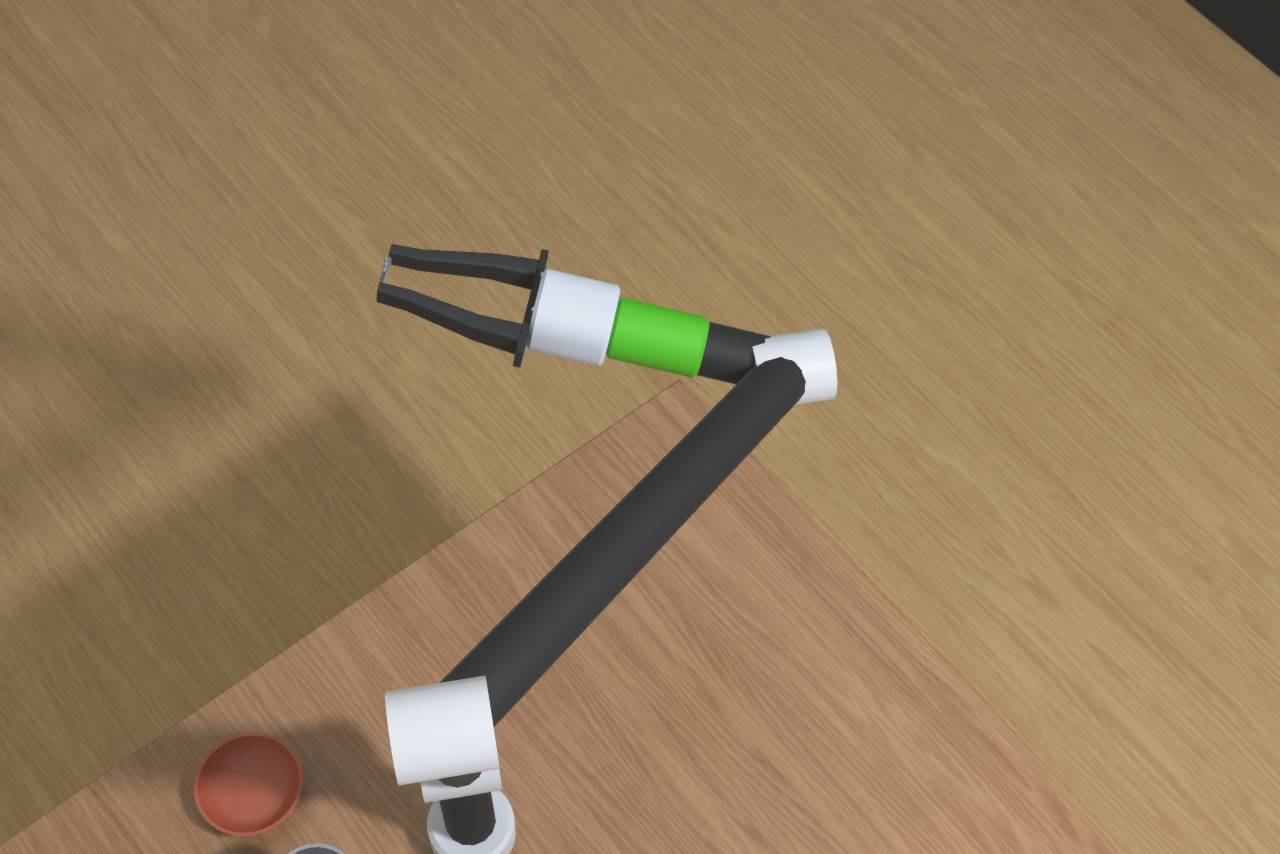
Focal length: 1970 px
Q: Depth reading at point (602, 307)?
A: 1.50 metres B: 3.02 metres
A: A: 1.50 metres
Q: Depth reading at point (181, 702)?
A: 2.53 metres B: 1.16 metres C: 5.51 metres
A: A: 2.53 metres
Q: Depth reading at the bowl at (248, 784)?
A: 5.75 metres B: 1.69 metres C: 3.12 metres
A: B: 1.69 metres
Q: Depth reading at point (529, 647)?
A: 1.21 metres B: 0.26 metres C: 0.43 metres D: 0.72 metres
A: A: 1.21 metres
